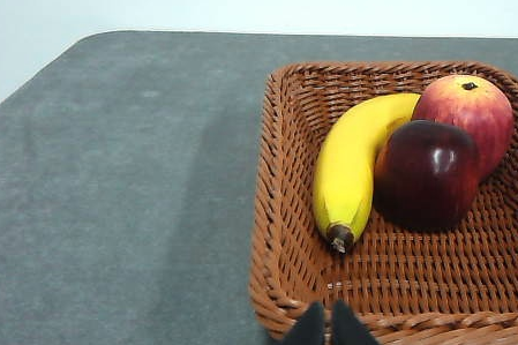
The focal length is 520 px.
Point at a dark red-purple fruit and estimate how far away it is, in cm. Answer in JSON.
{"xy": [426, 174], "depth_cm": 30.2}
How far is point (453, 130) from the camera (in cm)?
31.3
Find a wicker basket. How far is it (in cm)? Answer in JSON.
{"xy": [295, 260], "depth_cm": 24.9}
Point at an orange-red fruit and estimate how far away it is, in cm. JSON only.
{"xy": [470, 110], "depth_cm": 33.8}
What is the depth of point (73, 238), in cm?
33.1
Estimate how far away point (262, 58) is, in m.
0.64
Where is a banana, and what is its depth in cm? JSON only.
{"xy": [348, 162], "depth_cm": 32.3}
